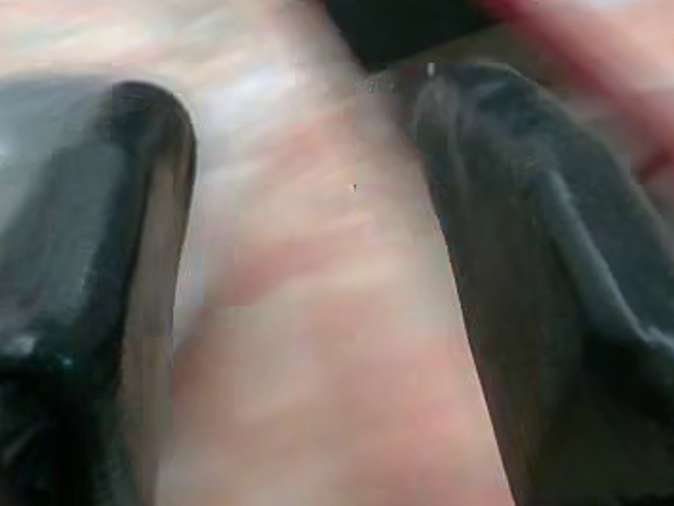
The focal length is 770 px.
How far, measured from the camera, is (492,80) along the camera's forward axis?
3.37 inches

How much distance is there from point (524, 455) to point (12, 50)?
35.1cm

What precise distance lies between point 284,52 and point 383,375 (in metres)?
0.159

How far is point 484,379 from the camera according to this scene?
0.282ft

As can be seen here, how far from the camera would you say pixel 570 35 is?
0.261m

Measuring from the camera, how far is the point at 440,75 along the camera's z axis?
0.097 metres

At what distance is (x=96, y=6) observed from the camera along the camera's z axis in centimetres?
37.0

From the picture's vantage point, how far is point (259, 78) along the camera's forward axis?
0.938ft

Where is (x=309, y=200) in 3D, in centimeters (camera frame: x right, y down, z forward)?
(-0.8, -1.6, 23.2)

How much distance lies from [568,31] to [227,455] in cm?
18.2

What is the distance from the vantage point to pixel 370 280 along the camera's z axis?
203 millimetres

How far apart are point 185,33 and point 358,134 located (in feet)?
0.402

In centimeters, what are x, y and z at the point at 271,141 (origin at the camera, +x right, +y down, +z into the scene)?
(-2.2, -3.7, 25.6)

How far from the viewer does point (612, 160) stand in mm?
71

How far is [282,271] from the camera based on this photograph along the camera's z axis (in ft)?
0.701

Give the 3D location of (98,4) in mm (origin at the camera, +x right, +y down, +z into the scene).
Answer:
(-119, -124, 372)

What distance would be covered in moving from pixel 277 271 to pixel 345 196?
0.033 m
